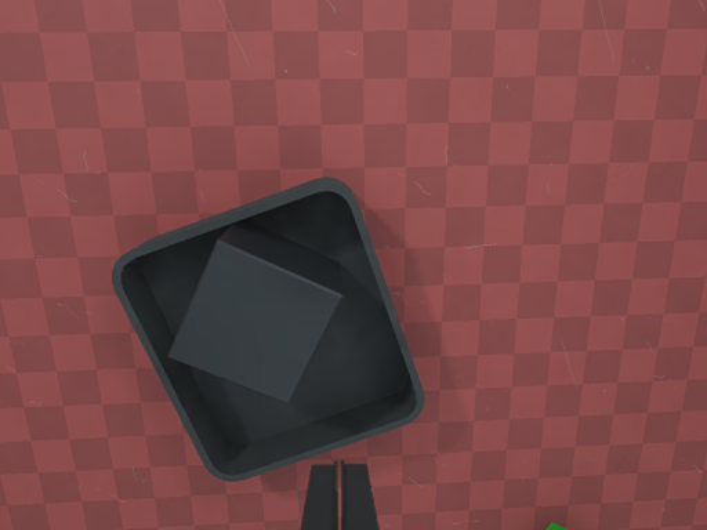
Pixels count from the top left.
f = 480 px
Please report the distance between the lens and the point at <355, 211>. Use cm.
=> 22.9 centimetres
Which of these is closer to the viewer: the block at <258, 311> or the point at <15, 505>?
=> the block at <258, 311>
At what distance from the camera does the tray at <341, 371> appear in cm?
=> 27.9 centimetres
Camera distance of the point at <421, 307> in cm?
=> 27.5 centimetres
